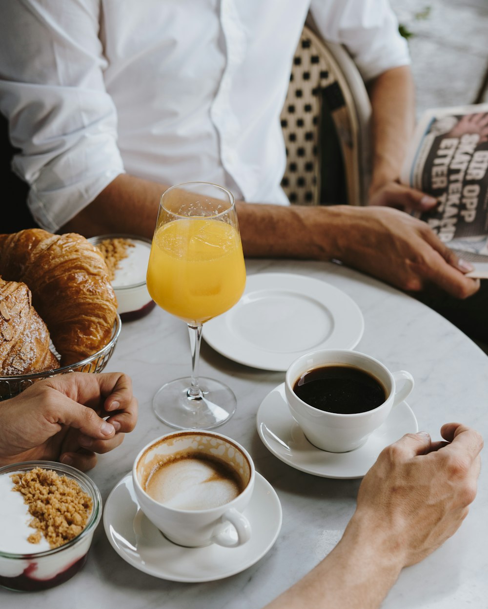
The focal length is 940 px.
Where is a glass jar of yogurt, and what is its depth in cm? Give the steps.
Location: (131, 276)
Opposite edges: (125, 234), (136, 318)
Span in the image = √((136 − 125)² + (318 − 234)²) = 85 px
Physical span ≈ 8.8 cm
Distance = focal length × physical span ÷ span in the image = 940 × 8.8 ÷ 85 = 97.3 cm
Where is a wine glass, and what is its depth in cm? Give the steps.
Location: (196, 290)
Opposite edges: (194, 428), (198, 182)
Span in the image = √((198 − 194)² + (428 − 182)²) = 246 px
Physical span ≈ 22.0 cm
Distance = focal length × physical span ÷ span in the image = 940 × 22.0 ÷ 246 = 84.1 cm
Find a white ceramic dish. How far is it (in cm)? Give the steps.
Location: (180, 557)
Opposite edges: (107, 535), (275, 539)
Span in the image = √((275 − 107)² + (539 − 535)²) = 168 px
Physical span ≈ 12.9 cm
Distance = focal length × physical span ÷ span in the image = 940 × 12.9 ÷ 168 = 72.2 cm
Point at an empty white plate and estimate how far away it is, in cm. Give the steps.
Location: (284, 321)
Opposite edges: (202, 333), (360, 311)
Span in the image = √((360 − 202)² + (333 − 311)²) = 160 px
Physical span ≈ 16.7 cm
Distance = focal length × physical span ÷ span in the image = 940 × 16.7 ÷ 160 = 98.1 cm
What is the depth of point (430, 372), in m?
0.92
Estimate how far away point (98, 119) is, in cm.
111.9
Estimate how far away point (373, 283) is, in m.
1.07
